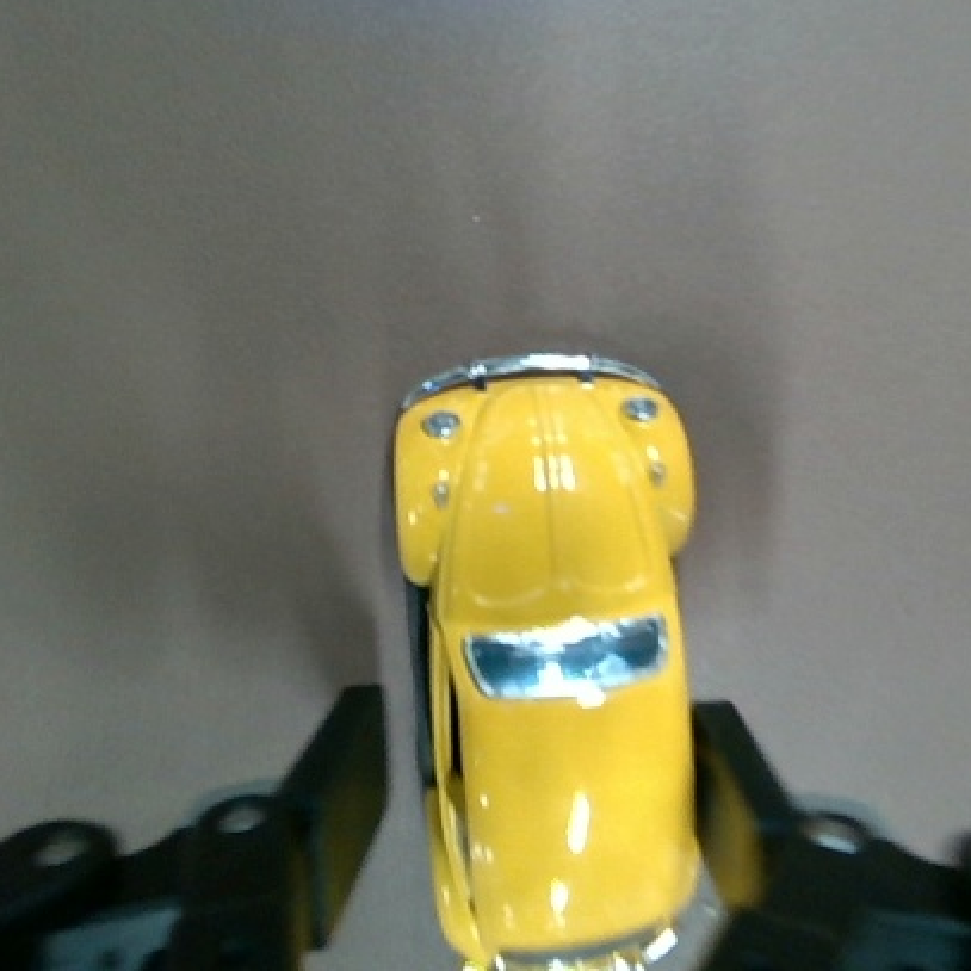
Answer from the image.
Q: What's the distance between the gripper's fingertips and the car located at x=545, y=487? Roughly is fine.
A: I estimate 6 cm.
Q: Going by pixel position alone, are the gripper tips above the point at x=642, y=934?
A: Yes.
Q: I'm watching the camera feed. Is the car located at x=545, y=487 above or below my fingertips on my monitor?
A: The car located at x=545, y=487 appears above the fingertips in the photo.
